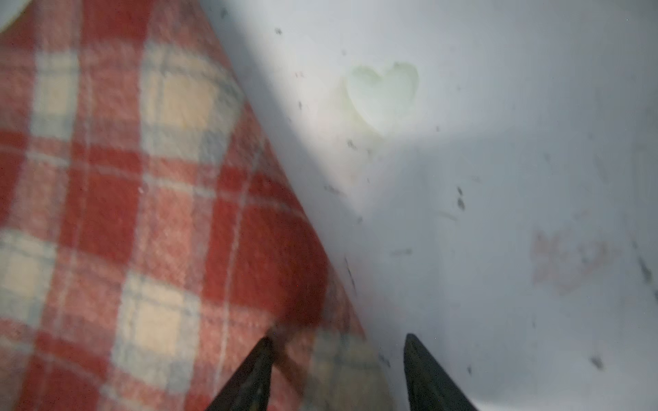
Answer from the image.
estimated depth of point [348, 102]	4.3 in
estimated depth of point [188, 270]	3.6 in
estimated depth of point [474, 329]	3.8 in
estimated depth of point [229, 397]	2.5 in
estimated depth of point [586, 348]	3.6 in
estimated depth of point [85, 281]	3.8 in
